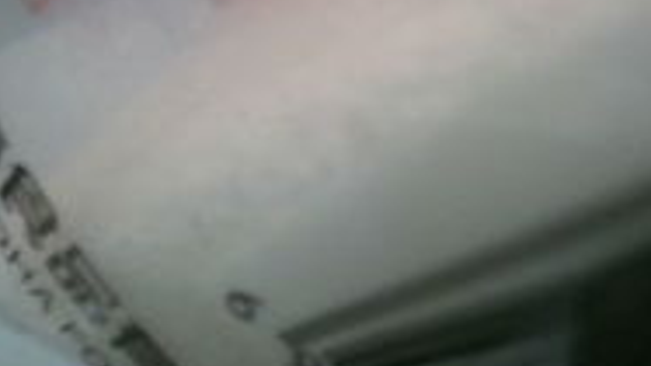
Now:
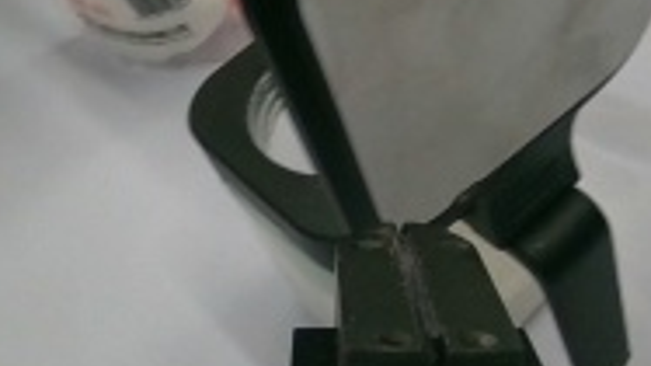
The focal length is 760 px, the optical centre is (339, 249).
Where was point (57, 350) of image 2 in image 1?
out of view
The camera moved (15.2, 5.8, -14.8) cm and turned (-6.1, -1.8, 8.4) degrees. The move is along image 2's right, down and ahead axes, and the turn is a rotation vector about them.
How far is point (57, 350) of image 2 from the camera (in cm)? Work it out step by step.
Same point in image 1: out of view, so can't triangulate
Depth by eye ≈ 26.7 cm
